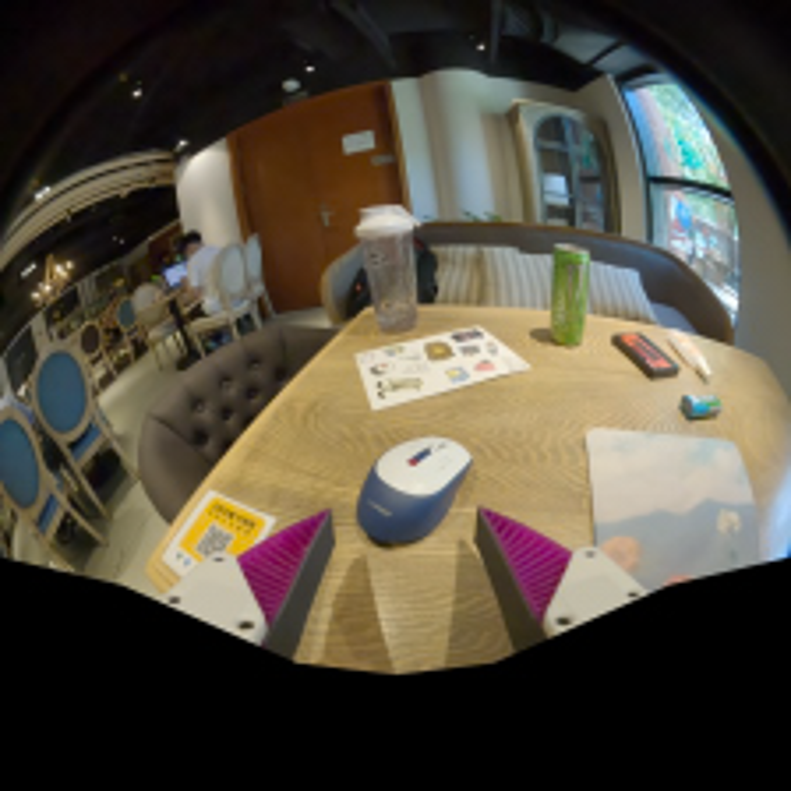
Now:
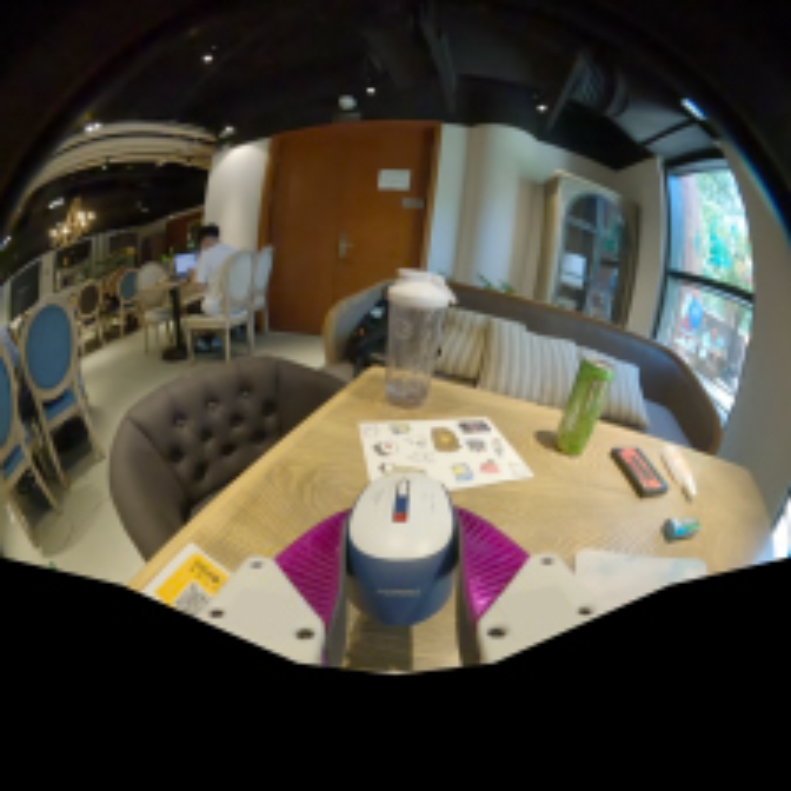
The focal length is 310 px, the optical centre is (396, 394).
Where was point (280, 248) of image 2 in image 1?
[265, 234]
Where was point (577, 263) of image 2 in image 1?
[558, 182]
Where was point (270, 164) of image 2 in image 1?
[233, 160]
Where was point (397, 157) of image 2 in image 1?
[355, 120]
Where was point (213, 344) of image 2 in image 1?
[223, 340]
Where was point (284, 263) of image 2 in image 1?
[272, 246]
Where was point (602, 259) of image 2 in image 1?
[581, 175]
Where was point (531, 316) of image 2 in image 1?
[520, 237]
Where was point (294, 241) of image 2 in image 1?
[277, 224]
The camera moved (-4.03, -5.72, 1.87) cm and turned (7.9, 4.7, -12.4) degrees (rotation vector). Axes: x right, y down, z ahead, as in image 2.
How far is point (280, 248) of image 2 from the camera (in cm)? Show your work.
In image 1: (265, 234)
Lens distortion: too large to triangulate
Estimated depth ≈ 309.0 cm
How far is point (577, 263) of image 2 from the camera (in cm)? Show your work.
In image 1: (558, 182)
Lens distortion: too large to triangulate
Estimated depth ≈ 207.8 cm
